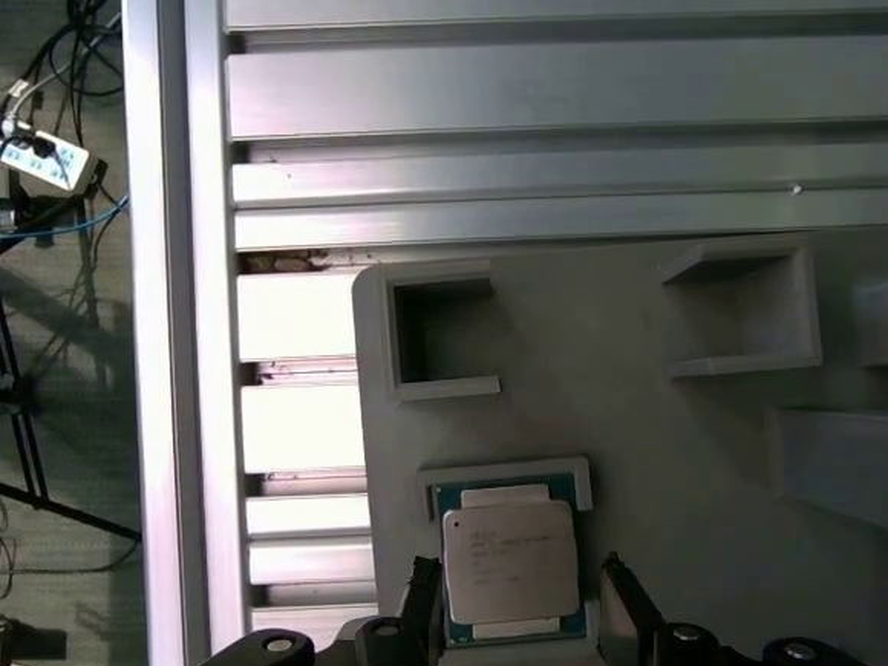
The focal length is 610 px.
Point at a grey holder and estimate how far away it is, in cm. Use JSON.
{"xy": [746, 294], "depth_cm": 20.5}
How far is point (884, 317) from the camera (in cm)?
20.1
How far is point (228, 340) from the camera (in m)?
0.22
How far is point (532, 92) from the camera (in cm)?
21.7
